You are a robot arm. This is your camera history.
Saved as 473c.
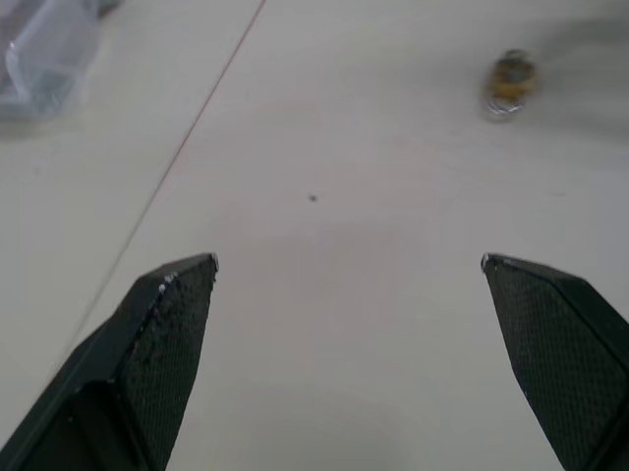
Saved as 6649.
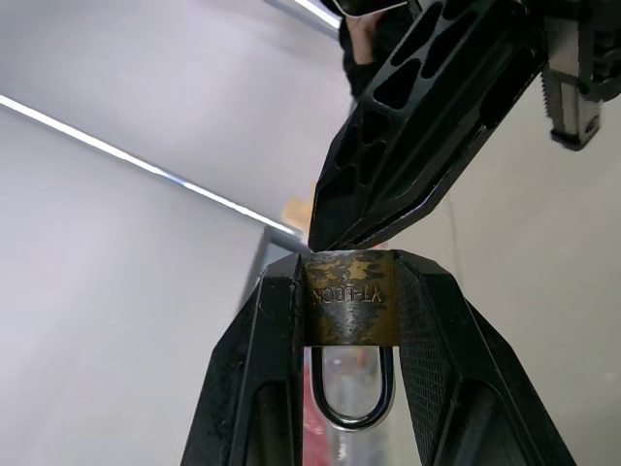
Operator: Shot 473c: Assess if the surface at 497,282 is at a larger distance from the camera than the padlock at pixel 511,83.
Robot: No
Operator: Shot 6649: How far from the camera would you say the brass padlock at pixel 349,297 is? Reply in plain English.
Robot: The depth is 0.095 m.
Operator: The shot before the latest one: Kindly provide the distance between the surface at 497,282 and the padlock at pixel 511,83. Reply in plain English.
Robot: I get 0.190 m.
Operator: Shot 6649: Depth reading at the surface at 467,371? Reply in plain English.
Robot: 0.059 m, roughly.
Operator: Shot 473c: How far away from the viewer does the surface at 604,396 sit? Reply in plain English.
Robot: 0.060 m from the camera.
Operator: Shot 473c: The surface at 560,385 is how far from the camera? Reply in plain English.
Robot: I'd say 0.070 m.
